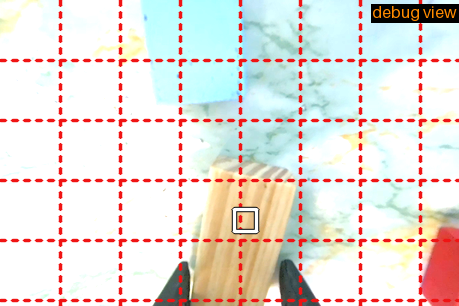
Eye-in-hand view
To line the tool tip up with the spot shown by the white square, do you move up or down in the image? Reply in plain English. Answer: Head up to aim at the spot shown by the white square.
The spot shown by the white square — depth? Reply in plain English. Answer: Roughly 3.1 inches from the viewpoint.
